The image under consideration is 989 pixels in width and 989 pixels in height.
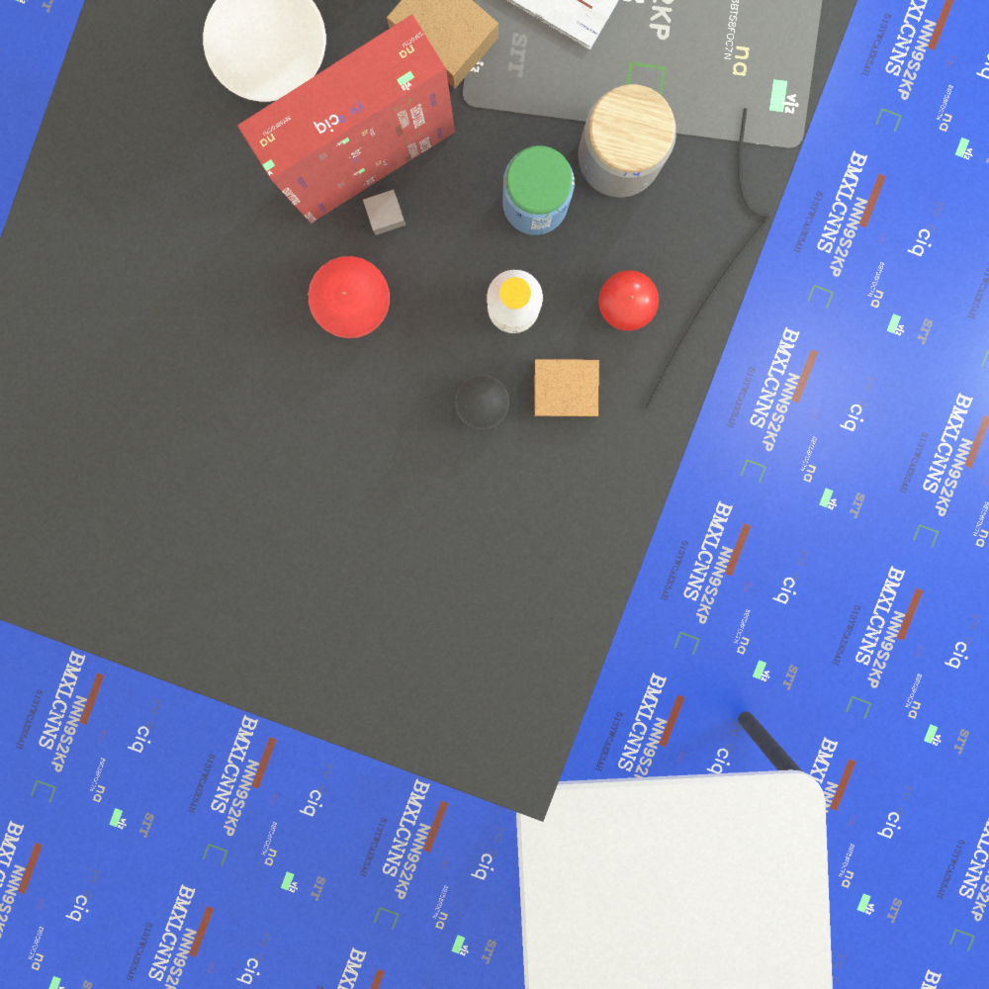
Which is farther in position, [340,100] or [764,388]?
[764,388]

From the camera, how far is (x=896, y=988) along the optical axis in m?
2.435

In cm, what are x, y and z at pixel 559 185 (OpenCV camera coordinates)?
(6.2, -29.6, 132.0)

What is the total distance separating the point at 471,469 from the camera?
1474mm

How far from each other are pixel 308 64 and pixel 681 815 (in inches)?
44.83

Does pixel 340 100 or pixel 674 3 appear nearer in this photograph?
pixel 340 100

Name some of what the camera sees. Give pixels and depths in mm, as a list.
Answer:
- bottle [514, 301]: 1307 mm
- block [384, 212]: 1428 mm

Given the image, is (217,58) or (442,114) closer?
(442,114)

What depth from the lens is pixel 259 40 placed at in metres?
1.449

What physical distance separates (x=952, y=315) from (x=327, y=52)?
134.7cm

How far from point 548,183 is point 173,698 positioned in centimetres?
141.5

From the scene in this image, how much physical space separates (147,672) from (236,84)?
2.069ft

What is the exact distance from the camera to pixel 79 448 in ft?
4.836

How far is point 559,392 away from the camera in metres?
1.445

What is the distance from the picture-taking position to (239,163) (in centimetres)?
145.9

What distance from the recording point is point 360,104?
119.7 cm

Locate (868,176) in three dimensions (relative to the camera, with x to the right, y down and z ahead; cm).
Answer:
(64.4, -54.7, 236.6)

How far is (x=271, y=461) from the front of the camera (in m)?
1.474
